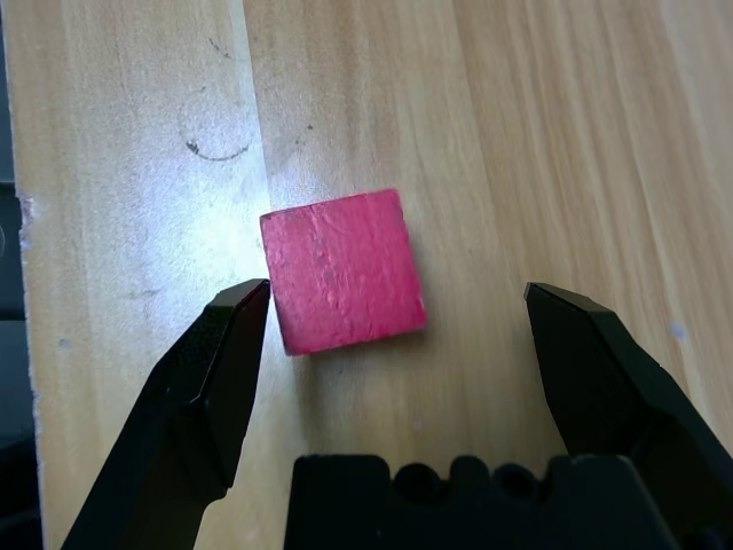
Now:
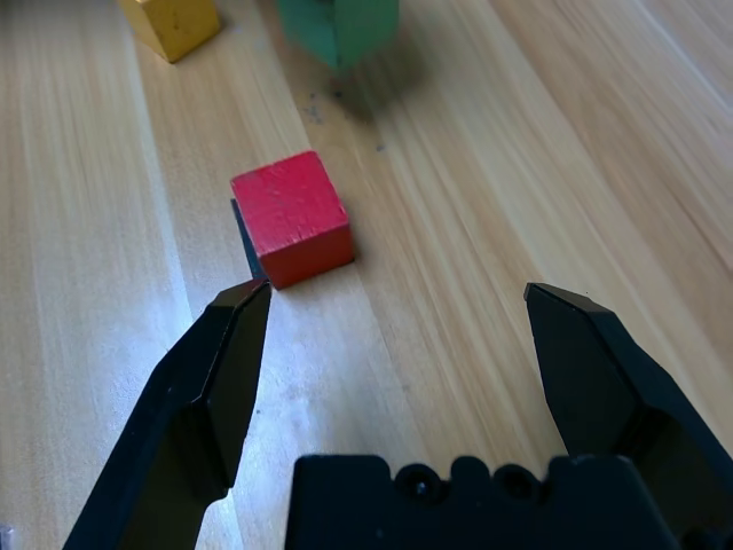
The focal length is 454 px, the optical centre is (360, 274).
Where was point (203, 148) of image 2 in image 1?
out of view
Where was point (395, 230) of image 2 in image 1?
out of view
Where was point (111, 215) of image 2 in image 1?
out of view
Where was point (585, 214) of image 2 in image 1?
out of view
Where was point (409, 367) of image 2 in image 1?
[489, 106]
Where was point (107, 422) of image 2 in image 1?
[136, 104]
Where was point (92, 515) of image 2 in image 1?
on the gripper
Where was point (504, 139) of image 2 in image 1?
out of view
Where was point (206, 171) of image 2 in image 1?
out of view
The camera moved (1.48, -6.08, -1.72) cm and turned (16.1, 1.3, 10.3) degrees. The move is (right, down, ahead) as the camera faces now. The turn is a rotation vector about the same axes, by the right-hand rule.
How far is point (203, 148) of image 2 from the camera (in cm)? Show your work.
Same point in image 1: out of view, so can't triangulate
Depth ≈ 24.3 cm
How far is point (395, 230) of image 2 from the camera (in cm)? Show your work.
Same point in image 1: out of view, so can't triangulate
Depth ≈ 22.3 cm
